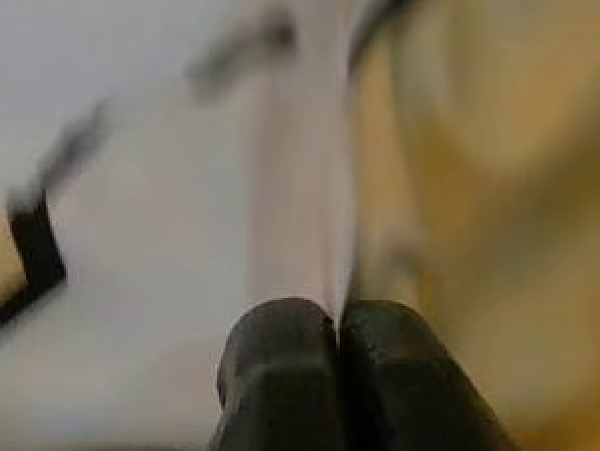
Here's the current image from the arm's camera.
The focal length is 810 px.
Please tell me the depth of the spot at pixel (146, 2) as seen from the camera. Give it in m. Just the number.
0.210
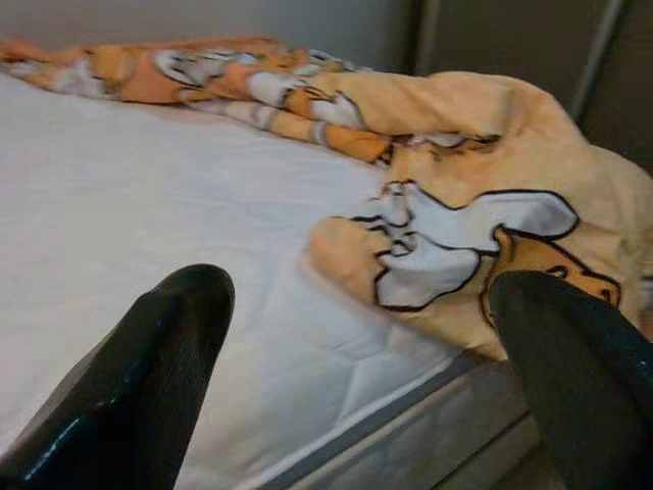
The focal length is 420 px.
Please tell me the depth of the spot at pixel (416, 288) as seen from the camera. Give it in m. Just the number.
0.376
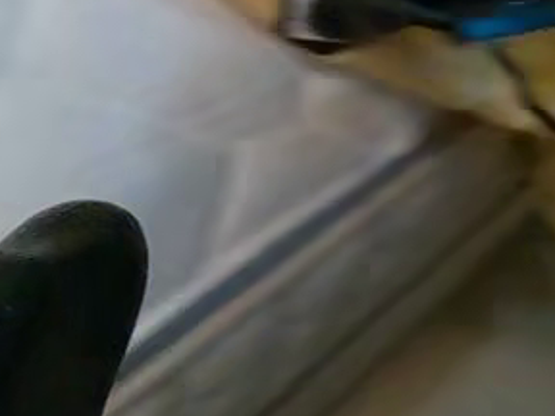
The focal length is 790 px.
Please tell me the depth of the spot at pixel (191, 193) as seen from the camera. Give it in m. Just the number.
0.312
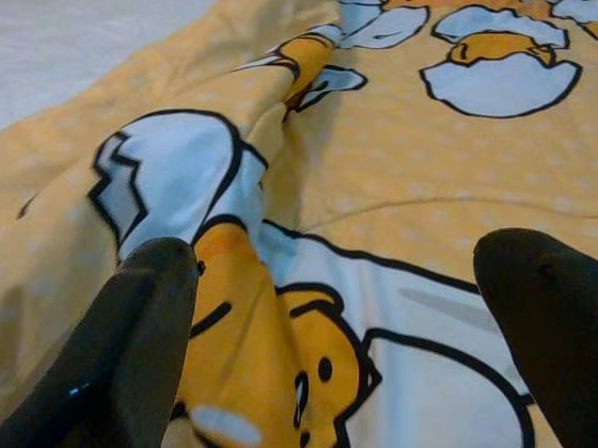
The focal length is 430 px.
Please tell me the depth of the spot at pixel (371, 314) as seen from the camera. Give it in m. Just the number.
0.234
